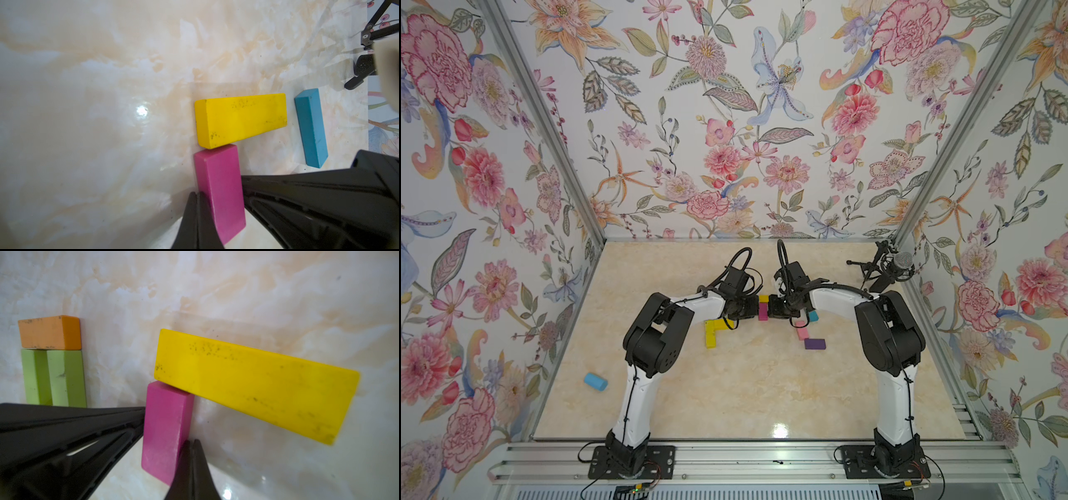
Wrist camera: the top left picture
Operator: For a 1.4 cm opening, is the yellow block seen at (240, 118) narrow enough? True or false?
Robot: False.
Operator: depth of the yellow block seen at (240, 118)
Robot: Depth: 98 mm.
